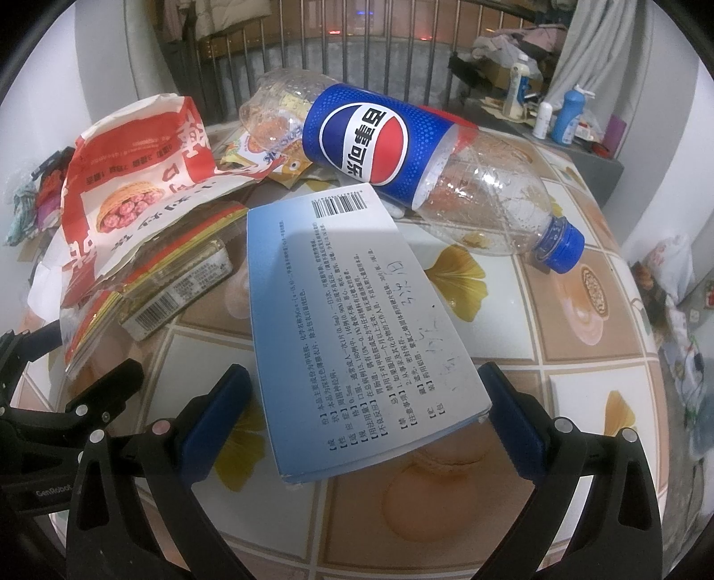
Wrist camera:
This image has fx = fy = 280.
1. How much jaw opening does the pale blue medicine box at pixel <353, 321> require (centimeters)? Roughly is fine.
7 cm or so.
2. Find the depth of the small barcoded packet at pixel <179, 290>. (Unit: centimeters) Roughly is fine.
Depth: 13 cm.
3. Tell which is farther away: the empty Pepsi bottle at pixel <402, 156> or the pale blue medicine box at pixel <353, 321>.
That's the empty Pepsi bottle.
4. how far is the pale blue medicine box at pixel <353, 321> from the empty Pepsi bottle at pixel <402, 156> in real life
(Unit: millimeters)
About 93 mm, straight-line.
